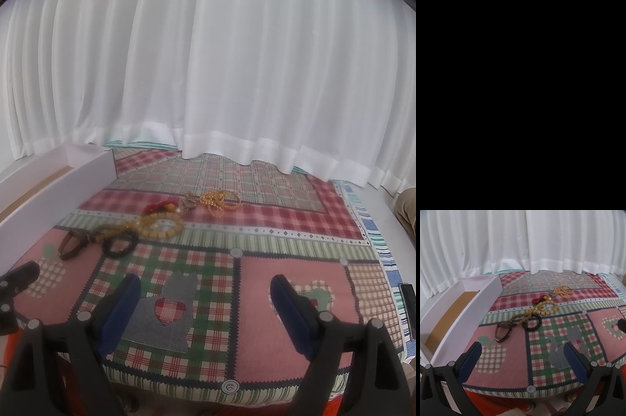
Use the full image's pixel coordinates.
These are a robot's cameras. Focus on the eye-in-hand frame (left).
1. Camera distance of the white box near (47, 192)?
33.5 centimetres
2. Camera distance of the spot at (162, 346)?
21.5 centimetres
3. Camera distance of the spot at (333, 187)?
59.2 centimetres
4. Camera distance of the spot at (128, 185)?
52.1 centimetres
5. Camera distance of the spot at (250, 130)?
58.7 centimetres
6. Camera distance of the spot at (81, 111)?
64.1 centimetres
